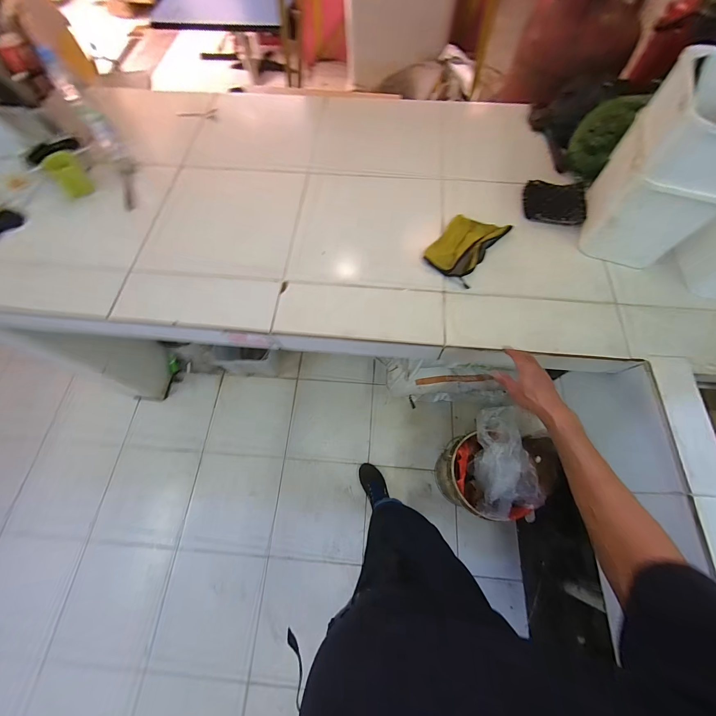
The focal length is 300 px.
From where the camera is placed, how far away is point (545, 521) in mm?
1265

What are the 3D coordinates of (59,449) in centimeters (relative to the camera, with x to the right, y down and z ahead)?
(-146.1, 44.8, 147.8)

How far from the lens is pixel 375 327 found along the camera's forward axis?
2.732ft

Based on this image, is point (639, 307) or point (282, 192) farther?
point (282, 192)

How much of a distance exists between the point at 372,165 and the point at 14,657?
2.216m

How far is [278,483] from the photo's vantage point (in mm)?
1400

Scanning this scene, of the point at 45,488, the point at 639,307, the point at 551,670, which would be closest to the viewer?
the point at 639,307

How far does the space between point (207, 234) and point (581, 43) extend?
4.024 ft

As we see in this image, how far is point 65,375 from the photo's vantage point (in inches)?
61.06

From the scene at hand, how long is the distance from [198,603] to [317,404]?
93.1 centimetres

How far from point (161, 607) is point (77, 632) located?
1.088 ft

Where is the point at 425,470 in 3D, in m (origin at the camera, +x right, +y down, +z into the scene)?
(0.316, 0.524, 1.408)

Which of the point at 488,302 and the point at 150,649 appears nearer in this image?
the point at 488,302

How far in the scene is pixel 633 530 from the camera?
34.4 centimetres

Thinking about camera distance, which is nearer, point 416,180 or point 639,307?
point 639,307

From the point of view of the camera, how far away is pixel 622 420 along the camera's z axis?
27.92 inches

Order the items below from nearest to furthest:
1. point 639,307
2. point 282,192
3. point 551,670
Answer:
point 639,307 → point 282,192 → point 551,670

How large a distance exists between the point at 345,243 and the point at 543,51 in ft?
3.239

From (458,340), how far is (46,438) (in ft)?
6.465

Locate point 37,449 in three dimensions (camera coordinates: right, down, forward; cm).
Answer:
(-154.6, 44.2, 145.9)

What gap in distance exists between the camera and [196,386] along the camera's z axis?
1566mm

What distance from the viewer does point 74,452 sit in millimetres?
1483

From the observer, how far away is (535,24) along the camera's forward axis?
3.326 ft
